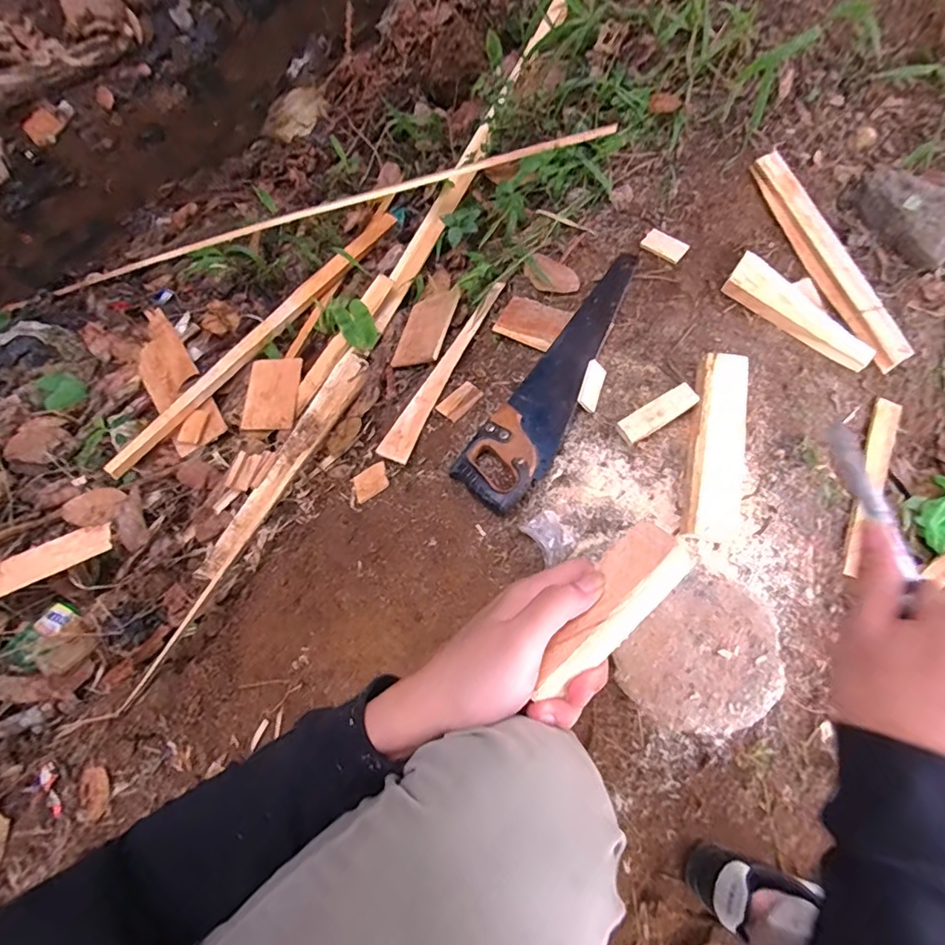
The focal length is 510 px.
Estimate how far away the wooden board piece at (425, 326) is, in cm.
97.7
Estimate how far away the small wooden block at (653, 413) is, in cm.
75.3
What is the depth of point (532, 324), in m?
0.875
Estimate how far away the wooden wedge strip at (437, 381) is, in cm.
89.6
